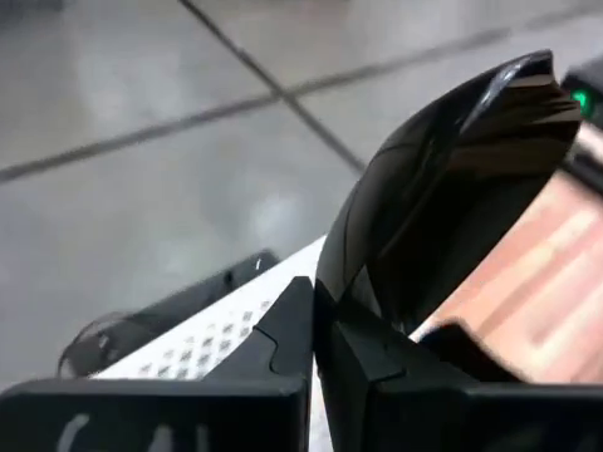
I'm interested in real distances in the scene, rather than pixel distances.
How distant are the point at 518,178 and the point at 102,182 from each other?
5.581ft

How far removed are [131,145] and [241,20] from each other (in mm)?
1376

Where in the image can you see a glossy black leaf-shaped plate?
(442, 188)

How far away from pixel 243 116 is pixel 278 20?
1.103 meters

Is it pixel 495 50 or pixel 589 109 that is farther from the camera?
pixel 495 50

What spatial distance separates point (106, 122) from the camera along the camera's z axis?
1.797 metres

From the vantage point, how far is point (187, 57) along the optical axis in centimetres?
225.0

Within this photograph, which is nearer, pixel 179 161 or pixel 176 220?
pixel 176 220

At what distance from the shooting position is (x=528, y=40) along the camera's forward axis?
323.0 cm

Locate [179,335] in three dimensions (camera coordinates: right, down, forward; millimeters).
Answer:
(-78, 70, 255)

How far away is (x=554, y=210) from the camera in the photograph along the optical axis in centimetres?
63.0

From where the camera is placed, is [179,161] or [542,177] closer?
[542,177]

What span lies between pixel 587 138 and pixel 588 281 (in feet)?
1.118

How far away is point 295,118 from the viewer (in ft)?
6.783

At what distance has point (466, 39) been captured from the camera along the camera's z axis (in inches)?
119.92

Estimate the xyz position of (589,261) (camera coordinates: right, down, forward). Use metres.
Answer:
(0.395, 0.049, 0.572)

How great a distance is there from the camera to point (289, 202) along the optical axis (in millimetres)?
1698

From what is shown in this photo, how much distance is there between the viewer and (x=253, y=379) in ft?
0.183
